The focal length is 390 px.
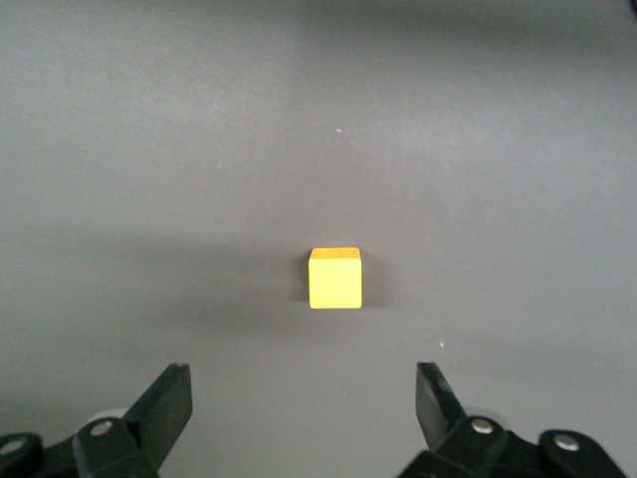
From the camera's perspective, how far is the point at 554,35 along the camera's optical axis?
368 mm

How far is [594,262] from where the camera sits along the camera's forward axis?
40.4cm

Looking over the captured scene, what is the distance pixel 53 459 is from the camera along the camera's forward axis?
0.100 metres

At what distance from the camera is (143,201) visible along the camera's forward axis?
0.414 metres

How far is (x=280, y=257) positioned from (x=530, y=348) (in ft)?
0.969

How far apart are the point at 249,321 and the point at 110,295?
6.34 inches

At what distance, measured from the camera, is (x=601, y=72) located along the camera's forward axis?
14.62 inches

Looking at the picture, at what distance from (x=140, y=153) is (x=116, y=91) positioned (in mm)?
67

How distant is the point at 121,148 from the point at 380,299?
320 millimetres

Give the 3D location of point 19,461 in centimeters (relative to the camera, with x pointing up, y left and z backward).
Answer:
(-5.3, 7.2, -9.1)

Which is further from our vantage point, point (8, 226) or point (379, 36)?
point (8, 226)

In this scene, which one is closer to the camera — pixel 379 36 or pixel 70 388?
pixel 379 36

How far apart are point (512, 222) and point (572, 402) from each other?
0.734 ft

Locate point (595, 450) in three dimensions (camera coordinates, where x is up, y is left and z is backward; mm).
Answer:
(-51, -67, -93)

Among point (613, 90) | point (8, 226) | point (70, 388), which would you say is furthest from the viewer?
point (70, 388)

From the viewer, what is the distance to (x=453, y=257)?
0.410 meters

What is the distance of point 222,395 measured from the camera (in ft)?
1.484

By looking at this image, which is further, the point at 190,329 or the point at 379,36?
the point at 190,329

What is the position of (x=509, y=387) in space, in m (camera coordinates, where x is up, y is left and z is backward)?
(-0.168, -0.214, -0.435)

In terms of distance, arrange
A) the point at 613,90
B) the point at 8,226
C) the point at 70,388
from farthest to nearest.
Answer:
the point at 70,388 → the point at 8,226 → the point at 613,90

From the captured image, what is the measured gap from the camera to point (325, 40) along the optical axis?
0.377m

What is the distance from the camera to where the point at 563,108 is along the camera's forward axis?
379 mm
